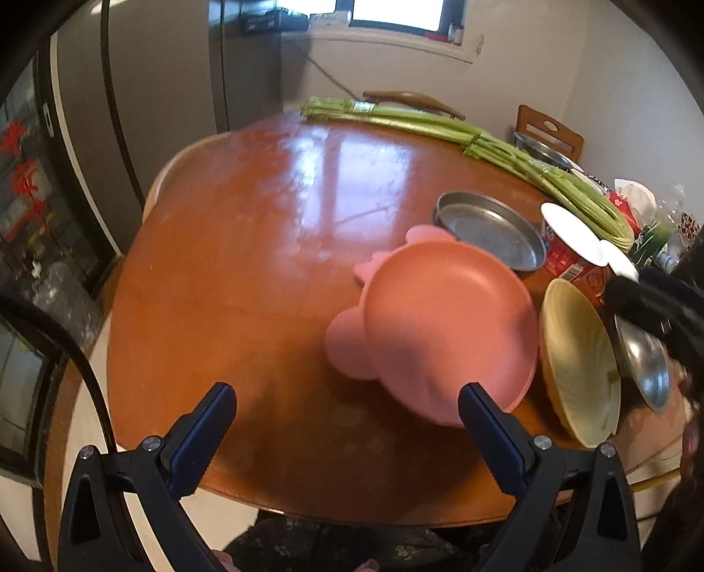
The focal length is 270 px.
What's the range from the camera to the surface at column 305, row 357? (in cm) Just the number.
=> 17.5
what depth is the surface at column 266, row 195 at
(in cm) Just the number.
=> 28.1
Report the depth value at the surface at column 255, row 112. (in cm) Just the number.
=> 85.5
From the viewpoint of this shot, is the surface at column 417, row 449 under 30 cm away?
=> yes
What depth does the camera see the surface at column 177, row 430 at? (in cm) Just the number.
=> 6.8
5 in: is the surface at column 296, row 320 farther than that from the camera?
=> yes
